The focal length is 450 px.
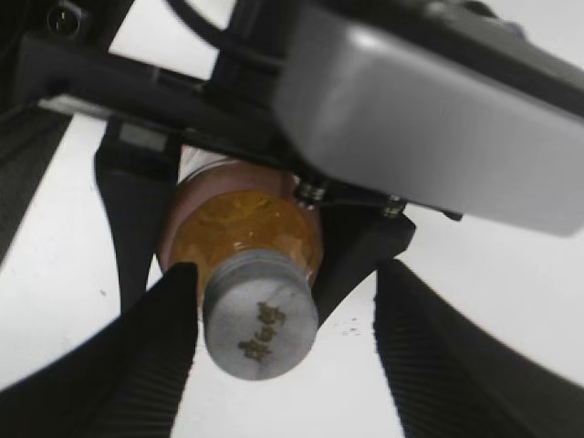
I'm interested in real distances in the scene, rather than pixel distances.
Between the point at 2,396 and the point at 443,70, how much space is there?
7.9 centimetres

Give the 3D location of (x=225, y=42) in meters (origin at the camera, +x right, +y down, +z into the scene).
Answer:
(-0.018, -0.043, 0.120)

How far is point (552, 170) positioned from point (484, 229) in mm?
318

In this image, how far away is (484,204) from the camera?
0.078 m

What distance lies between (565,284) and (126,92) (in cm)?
41.2

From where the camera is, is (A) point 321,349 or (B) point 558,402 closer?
(B) point 558,402

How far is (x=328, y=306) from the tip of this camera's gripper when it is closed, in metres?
0.054

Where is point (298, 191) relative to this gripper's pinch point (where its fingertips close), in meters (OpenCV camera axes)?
(0.003, -0.029, 0.012)

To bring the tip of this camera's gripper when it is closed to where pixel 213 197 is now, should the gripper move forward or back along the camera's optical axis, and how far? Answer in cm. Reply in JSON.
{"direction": "forward", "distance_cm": 2.5}

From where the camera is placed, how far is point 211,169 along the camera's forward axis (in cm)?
15.5

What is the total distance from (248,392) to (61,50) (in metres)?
0.317

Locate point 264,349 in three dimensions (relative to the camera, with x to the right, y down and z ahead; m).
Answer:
(-0.007, 0.037, 0.112)

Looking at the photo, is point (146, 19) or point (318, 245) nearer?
point (318, 245)

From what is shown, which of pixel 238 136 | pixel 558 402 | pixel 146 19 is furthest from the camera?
pixel 146 19

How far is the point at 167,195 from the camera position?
135mm

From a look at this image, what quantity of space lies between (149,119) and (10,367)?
289 millimetres

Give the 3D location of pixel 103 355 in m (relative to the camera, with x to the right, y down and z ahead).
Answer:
(-0.032, 0.026, 0.077)

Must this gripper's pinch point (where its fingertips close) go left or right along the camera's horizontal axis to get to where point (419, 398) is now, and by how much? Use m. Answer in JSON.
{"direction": "right", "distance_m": 0.026}

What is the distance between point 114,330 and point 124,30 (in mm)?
248

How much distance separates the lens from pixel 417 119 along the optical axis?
0.066 metres

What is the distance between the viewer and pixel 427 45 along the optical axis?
0.064 metres

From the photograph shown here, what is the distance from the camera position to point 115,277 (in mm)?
322

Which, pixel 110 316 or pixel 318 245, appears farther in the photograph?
pixel 110 316

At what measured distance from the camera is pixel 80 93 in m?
0.124

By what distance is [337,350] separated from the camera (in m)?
0.374

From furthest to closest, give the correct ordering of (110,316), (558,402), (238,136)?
(110,316) → (238,136) → (558,402)

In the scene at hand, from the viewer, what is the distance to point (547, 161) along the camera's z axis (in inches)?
2.92
